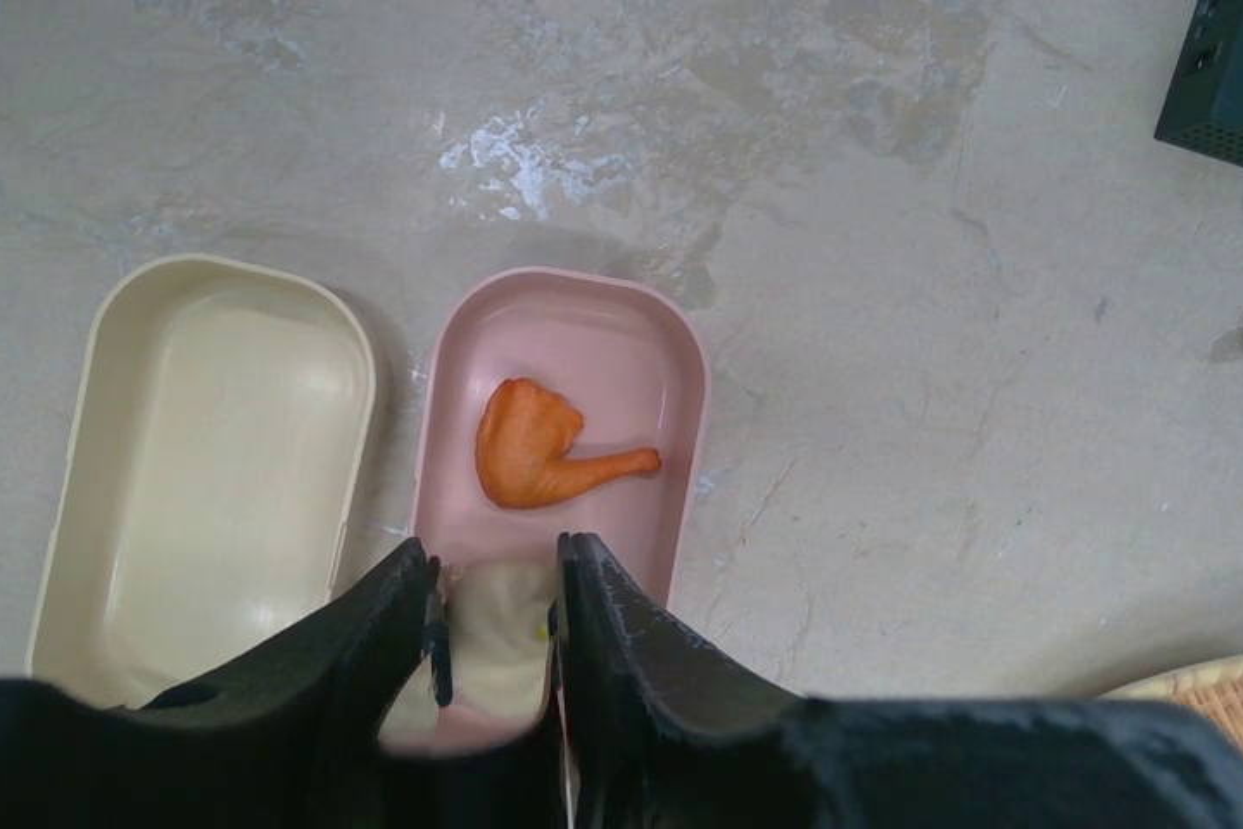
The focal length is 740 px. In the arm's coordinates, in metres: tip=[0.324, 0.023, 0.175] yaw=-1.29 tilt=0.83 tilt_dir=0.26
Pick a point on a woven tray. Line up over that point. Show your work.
Woven tray: at (1216, 686)
Spot straight below the gripper: (509, 479)
Offset right in the picture: about 0.288 m
Offset up in the picture: about -0.085 m
Picture right, in the arm's axes = (cos(yaw), sin(yaw)) = (cos(-1.29), sin(-1.29)) = (0.277, -0.961)
Picture up, in the arm's axes = (-sin(yaw), cos(yaw)) = (0.961, 0.277)
Move = offset right * picture right + offset up * picture up = 0.288 * (0.277, -0.961) + (-0.085) * (0.961, 0.277) = (-0.002, -0.300) m
Target = tip + move = (0.324, 0.023) + (-0.002, -0.300) = (0.322, -0.277) m
Length of the move = sqrt((-0.002)^2 + (-0.300)^2) = 0.300 m
Lined up already (within 0.02 m)? 0.300 >= 0.02, so no
